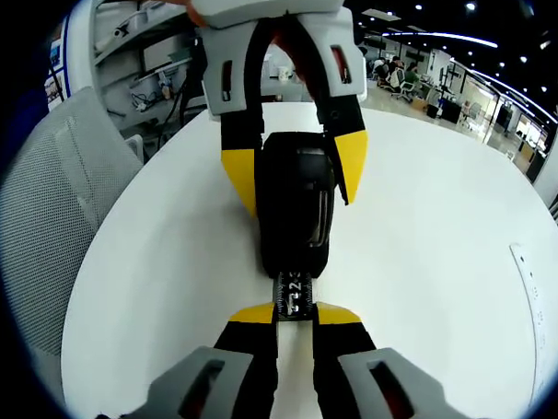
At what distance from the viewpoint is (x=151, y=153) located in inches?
47.04

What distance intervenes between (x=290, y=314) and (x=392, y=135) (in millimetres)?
366

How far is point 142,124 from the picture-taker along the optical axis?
4.107ft

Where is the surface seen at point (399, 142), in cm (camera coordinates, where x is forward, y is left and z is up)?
(29.8, -22.1, 12.7)

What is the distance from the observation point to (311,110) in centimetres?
40.3

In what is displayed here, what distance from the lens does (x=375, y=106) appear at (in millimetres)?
3006

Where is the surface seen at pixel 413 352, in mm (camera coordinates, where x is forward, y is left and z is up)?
(87, -96, -105)

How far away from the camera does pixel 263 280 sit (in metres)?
0.141

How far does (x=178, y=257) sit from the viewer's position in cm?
15.6

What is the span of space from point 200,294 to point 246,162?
0.104m

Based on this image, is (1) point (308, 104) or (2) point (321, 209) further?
(1) point (308, 104)

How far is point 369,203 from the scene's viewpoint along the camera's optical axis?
0.192 meters

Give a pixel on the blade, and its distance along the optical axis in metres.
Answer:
[291, 290], 0.118 metres

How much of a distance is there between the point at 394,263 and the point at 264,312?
11.8 centimetres

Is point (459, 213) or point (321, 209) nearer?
point (321, 209)

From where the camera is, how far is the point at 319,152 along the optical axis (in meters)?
0.107

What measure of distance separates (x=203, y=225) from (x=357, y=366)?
0.173 m

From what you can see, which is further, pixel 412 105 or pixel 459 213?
pixel 412 105
